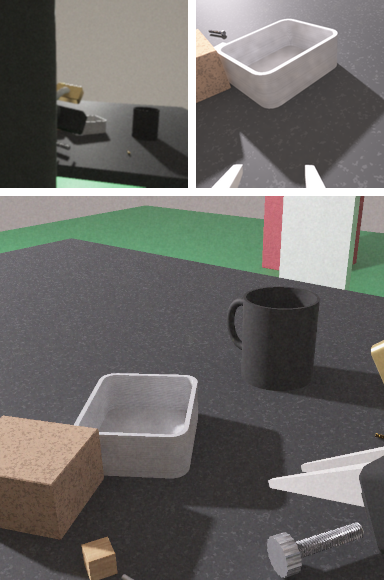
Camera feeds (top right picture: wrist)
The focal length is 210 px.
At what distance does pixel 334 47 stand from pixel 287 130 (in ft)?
0.395

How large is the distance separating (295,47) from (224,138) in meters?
0.185

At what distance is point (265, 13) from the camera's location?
1.590 feet

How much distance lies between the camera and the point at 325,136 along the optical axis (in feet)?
0.611

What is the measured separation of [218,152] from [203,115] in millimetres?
61

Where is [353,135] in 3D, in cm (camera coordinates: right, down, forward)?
(5.6, 3.7, 18.3)

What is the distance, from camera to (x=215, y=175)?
17.0 centimetres

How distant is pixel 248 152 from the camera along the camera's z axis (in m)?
0.184

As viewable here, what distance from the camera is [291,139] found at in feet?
0.618

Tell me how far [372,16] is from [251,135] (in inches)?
13.03

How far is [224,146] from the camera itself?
0.192m

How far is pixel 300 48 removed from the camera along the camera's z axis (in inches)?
12.58

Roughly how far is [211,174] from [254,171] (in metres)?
0.035

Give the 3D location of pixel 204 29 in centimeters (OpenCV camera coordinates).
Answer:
(-18.5, -14.1, 45.4)

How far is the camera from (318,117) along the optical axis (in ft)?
0.674

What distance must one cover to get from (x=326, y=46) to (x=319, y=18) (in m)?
0.203

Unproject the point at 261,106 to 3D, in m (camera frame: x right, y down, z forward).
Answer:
(-0.032, 0.014, 0.229)

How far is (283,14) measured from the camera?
0.466 meters
